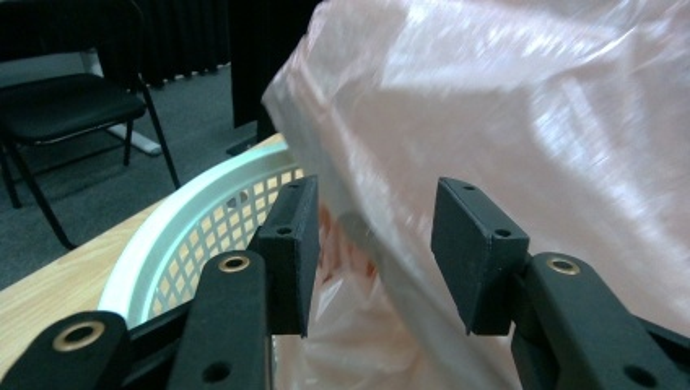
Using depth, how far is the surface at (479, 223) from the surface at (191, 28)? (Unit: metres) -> 2.90
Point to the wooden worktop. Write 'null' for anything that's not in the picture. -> (49, 299)
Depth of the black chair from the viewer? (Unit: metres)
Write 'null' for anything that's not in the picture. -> 1.21
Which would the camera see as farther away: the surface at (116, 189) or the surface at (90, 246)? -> surface at (116, 189)
